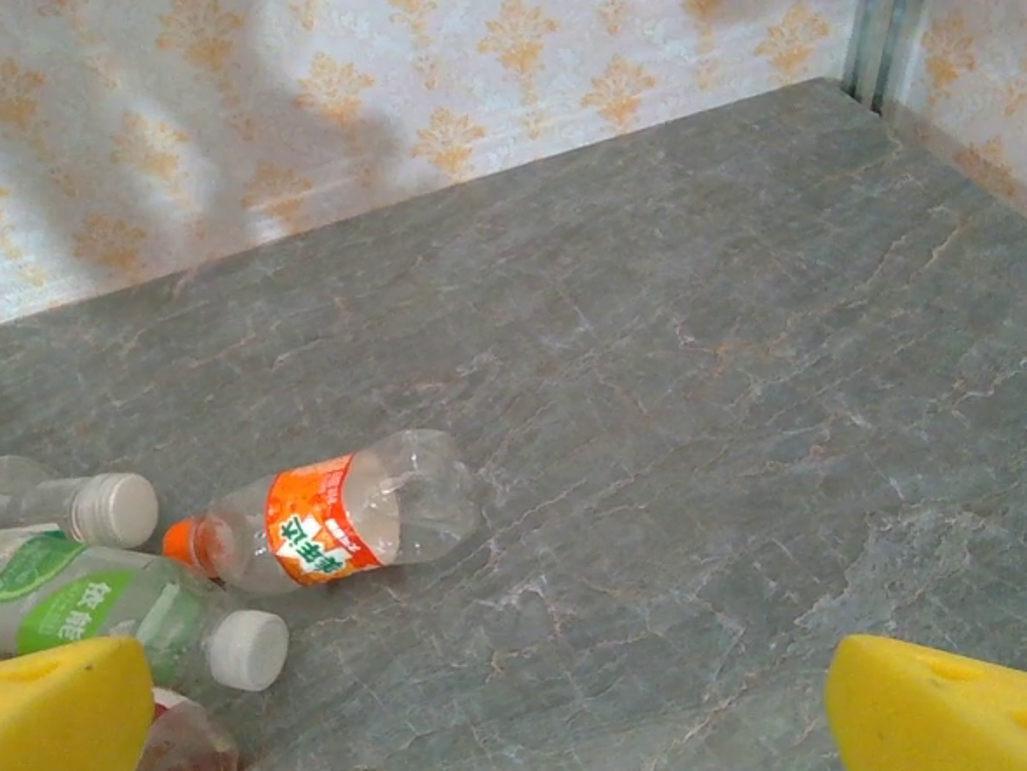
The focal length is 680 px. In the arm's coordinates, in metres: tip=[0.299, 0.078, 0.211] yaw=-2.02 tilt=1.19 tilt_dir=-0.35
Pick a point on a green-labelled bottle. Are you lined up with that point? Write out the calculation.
Green-labelled bottle: at (87, 601)
Going straight down, the gripper lands: below the image
Error right in the image ~ -0.210 m
Error up in the image ~ 0.097 m
Image right, in the arm's axes = (cos(yaw), sin(yaw)) = (cos(-2.02), sin(-2.02)) = (-0.434, -0.901)
Image up, in the arm's axes = (-sin(yaw), cos(yaw)) = (0.901, -0.434)
Move = error right * image right + error up * image up = -0.210 * (-0.434, -0.901) + 0.097 * (0.901, -0.434) = (0.179, 0.147) m
Target = tip + move = (0.299, 0.078) + (0.179, 0.147) = (0.478, 0.225) m
Length of the move = sqrt(0.179**2 + 0.147**2) = 0.232 m
Lined up (within 0.02 m)? 0.232 >= 0.02, so no
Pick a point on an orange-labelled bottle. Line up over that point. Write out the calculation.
Orange-labelled bottle: at (340, 517)
Going straight down, the gripper lands: below the image
Error right in the image ~ -0.099 m
Error up in the image ~ 0.127 m
Image right, in the arm's axes = (cos(yaw), sin(yaw)) = (cos(-2.02), sin(-2.02)) = (-0.434, -0.901)
Image up, in the arm's axes = (-sin(yaw), cos(yaw)) = (0.901, -0.434)
Move = error right * image right + error up * image up = -0.099 * (-0.434, -0.901) + 0.127 * (0.901, -0.434) = (0.157, 0.034) m
Target = tip + move = (0.299, 0.078) + (0.157, 0.034) = (0.456, 0.112) m
Length of the move = sqrt(0.157**2 + 0.034**2) = 0.161 m
Lined up to begin with (within 0.02 m)? 0.161 >= 0.02, so no
